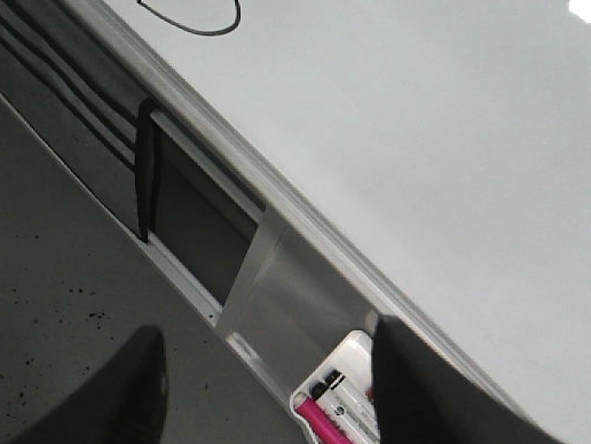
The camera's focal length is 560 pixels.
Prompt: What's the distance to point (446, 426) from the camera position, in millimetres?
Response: The depth is 77 millimetres.

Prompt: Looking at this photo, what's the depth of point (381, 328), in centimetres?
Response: That's 10.9 centimetres.

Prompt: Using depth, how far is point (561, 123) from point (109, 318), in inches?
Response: Just about 38.2 inches.

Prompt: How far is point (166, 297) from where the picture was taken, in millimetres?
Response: Its depth is about 1114 millimetres.

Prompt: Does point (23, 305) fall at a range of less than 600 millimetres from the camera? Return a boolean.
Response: false

